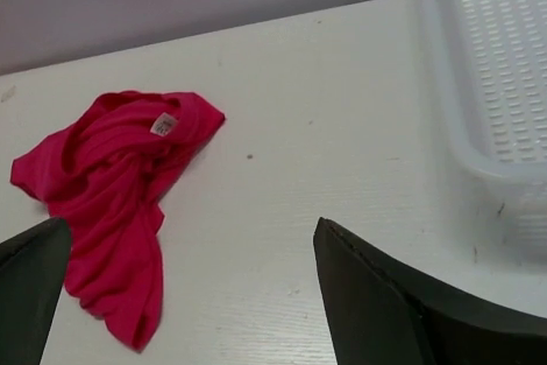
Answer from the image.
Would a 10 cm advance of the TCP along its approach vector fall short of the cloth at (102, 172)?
yes
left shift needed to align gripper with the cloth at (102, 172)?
yes
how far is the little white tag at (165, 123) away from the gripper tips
14.3 in
